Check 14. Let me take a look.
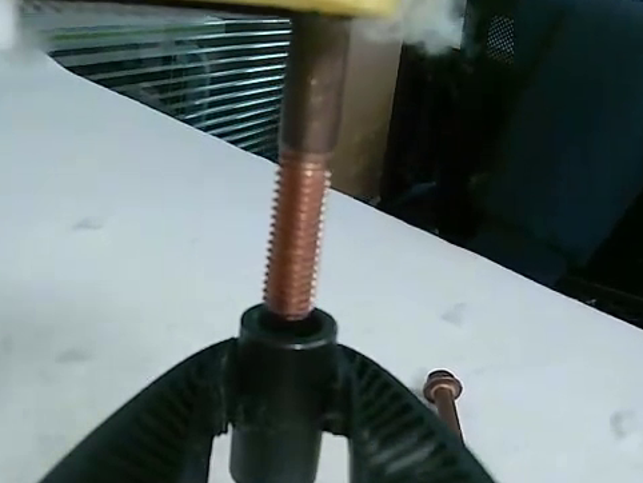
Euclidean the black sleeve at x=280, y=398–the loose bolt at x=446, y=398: 21cm.
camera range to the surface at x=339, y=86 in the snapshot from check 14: 11cm.
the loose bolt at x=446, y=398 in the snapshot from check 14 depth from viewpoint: 31cm.
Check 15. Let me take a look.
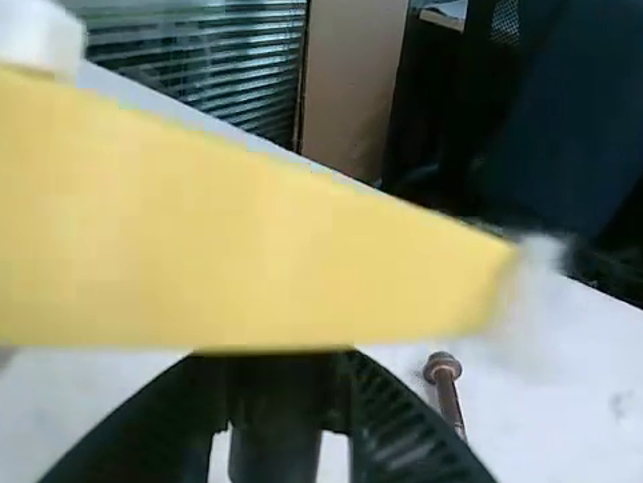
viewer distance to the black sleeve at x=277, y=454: 12cm.
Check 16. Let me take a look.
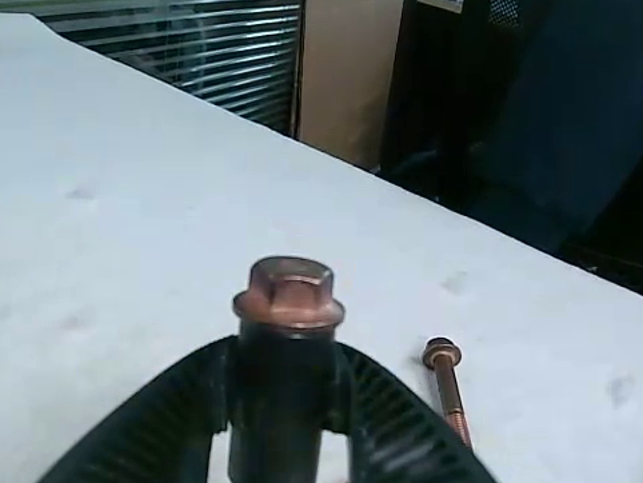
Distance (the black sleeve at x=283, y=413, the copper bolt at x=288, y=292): 3cm.
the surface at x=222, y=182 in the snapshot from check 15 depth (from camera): 8cm.
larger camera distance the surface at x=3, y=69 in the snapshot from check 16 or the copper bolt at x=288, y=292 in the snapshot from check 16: The surface at x=3, y=69 in the snapshot from check 16.
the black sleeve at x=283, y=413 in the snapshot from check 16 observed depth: 12cm.
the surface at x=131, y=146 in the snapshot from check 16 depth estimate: 47cm.
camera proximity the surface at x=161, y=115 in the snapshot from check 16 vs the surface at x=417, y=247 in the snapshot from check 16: The surface at x=417, y=247 in the snapshot from check 16.
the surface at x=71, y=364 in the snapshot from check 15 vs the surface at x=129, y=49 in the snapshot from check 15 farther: The surface at x=129, y=49 in the snapshot from check 15.
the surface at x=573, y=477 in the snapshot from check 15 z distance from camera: 28cm.
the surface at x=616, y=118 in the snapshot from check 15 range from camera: 46cm.
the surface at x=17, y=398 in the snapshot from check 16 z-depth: 25cm.
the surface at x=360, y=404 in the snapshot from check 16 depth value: 11cm.
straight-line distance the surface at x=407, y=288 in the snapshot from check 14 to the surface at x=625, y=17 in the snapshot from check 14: 26cm.
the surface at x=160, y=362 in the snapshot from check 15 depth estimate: 30cm.
